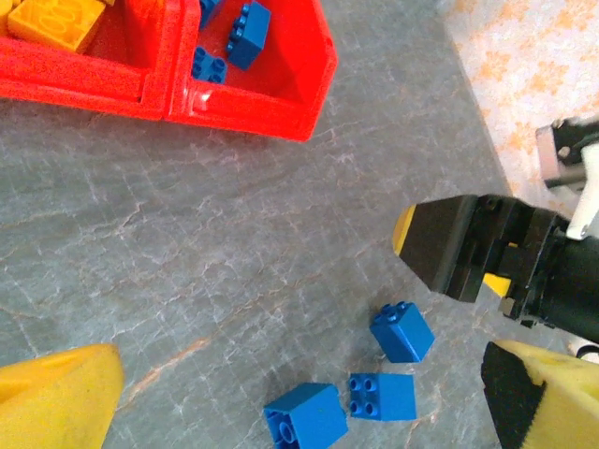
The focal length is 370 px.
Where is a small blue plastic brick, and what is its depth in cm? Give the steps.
Pixel: (306, 418)
Edge pixels: (270, 429), (341, 407)
Apparent span = sqrt((341 - 270)^2 + (429 - 407)^2) = 74 px
Real span: about 4.8 cm
Distance from the camera = focal length * real span / apparent span = 370 * 4.8 / 74 = 24.0 cm
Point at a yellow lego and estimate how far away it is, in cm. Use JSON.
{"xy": [59, 23], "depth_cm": 21.1}
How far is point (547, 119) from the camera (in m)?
0.577
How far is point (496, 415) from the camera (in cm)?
8.8
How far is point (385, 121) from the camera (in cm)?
43.8
